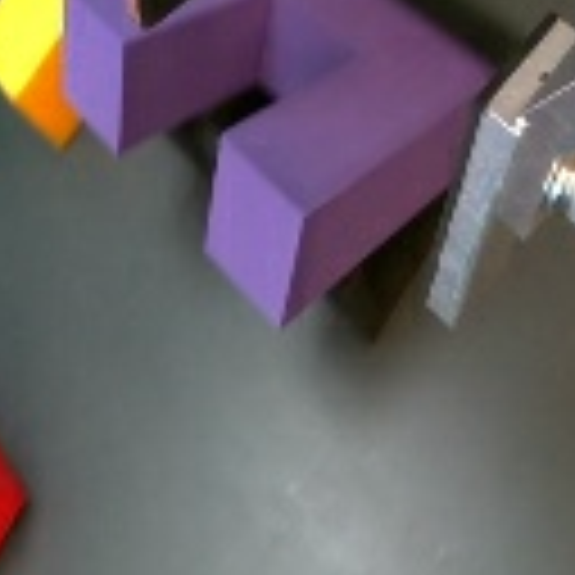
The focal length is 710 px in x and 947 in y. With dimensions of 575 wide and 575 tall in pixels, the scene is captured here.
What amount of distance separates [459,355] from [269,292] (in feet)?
0.290

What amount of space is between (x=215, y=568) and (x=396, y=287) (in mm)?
98

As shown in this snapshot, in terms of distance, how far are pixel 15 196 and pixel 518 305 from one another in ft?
0.708

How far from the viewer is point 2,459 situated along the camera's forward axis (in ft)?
0.917

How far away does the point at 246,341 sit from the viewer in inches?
10.62

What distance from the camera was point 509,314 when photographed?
0.810 feet

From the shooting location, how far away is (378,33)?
0.771ft

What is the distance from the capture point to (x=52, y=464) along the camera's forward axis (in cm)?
27.9

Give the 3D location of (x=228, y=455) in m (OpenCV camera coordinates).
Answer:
(-0.022, 0.046, 0.261)

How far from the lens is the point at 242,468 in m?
0.259

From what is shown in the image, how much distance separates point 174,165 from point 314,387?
0.095m

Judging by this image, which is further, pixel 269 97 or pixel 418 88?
pixel 269 97

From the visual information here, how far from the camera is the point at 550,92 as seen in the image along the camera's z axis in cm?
10.5

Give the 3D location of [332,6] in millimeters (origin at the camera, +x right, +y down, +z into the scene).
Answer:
(15, -71, 239)

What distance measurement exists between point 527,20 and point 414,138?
9.7cm

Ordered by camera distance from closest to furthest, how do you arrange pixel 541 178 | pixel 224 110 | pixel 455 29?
1. pixel 541 178
2. pixel 455 29
3. pixel 224 110

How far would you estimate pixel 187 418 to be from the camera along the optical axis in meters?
0.268

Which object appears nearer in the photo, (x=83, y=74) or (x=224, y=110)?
(x=83, y=74)

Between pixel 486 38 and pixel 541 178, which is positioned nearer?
pixel 541 178

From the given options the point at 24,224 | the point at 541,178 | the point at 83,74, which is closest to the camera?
the point at 541,178

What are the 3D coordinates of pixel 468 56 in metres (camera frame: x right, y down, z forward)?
(0.061, -0.058, 0.239)

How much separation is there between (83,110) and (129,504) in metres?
0.113

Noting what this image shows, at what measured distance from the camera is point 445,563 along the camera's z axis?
0.767 feet
